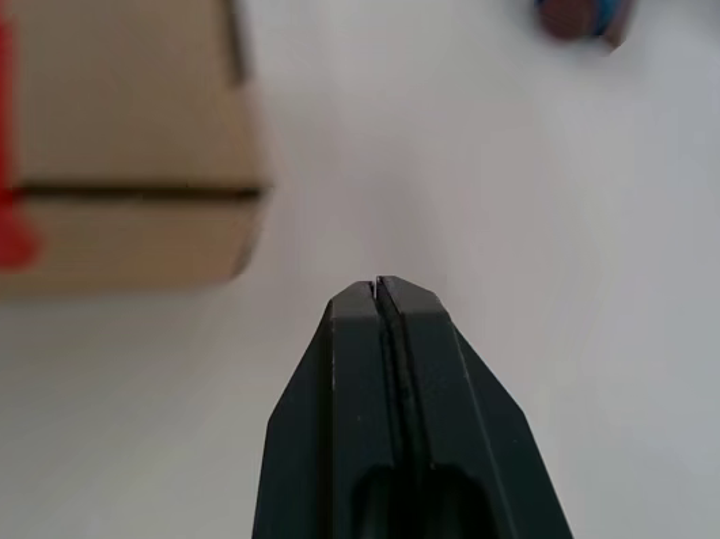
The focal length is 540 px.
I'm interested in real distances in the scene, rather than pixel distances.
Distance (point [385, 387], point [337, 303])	1.9cm.
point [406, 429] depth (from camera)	6.2cm.
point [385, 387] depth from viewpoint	6.6cm.
